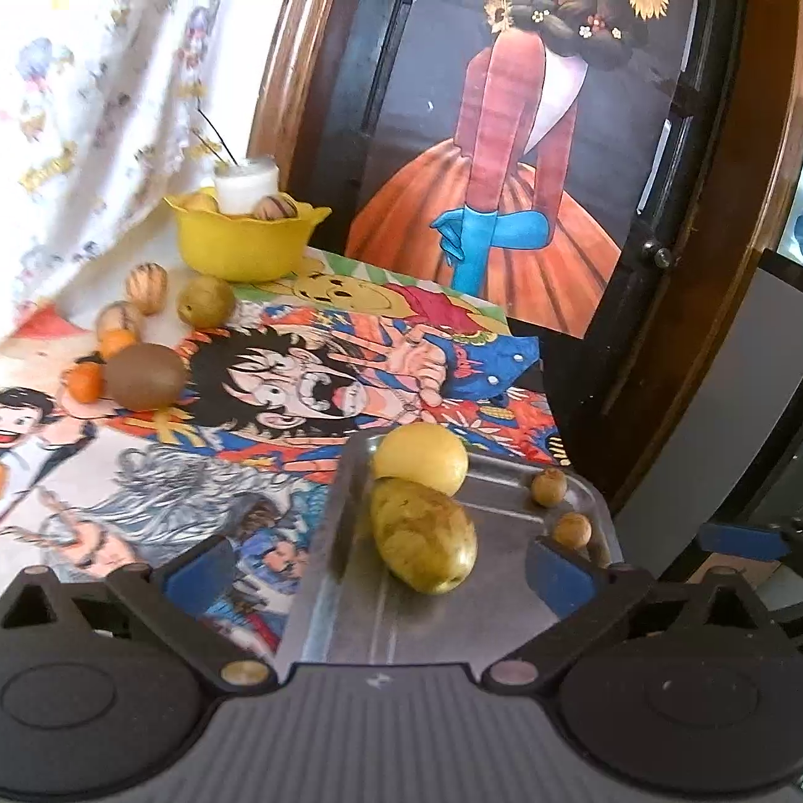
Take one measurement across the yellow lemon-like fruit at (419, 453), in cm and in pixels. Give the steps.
True size: about 5.8 cm
Opposite edges: (379, 444), (468, 466)
Size in the image = sqrt((468 - 379)^2 + (466 - 444)^2) = 92 px
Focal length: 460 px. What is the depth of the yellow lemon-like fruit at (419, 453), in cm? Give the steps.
Depth = focal length * true size / size in the image = 460 * 5.8 / 92 = 29.0 cm
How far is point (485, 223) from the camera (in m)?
0.87
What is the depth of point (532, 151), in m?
0.77
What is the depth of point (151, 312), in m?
0.43
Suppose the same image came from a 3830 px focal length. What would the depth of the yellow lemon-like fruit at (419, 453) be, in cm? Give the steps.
Depth = focal length * true size / size in the image = 3830 * 5.8 / 92 = 241.5 cm
